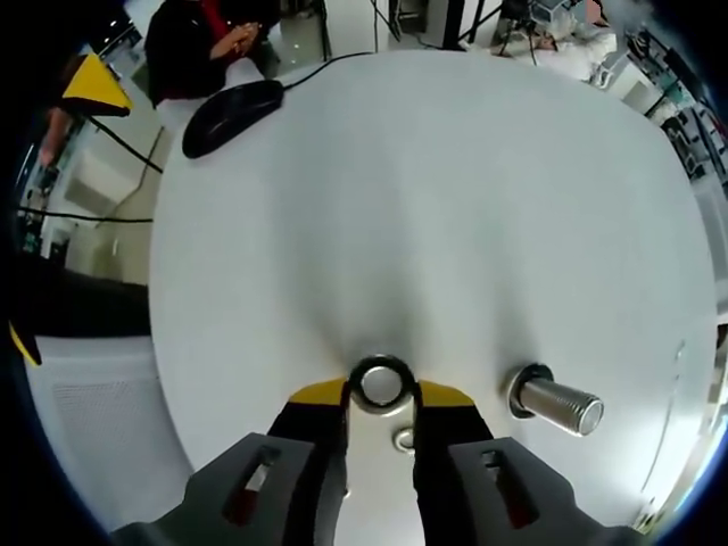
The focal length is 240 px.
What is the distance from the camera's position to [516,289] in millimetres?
127

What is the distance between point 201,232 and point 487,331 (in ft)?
0.673

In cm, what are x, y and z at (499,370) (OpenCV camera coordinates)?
(7.4, 5.4, 12.0)

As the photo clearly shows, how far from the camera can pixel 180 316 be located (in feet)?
0.452

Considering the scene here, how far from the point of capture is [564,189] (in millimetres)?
137

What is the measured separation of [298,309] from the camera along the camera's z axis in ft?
0.436

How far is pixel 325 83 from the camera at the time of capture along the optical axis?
0.166 m

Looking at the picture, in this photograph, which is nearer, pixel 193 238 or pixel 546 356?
pixel 546 356

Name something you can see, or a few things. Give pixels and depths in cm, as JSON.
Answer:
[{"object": "upright bolt", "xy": [556, 405], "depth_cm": 7.0}, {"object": "washer", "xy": [381, 362], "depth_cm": 12.3}]

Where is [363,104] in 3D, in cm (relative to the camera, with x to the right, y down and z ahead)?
(-0.7, -13.9, 15.7)

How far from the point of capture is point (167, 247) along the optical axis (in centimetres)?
14.9

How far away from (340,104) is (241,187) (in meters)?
0.103

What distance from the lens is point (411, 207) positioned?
13.9 cm

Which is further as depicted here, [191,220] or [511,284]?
[191,220]

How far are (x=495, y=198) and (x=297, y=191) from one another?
129 mm

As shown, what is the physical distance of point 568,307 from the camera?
122mm

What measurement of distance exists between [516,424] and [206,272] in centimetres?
23.1
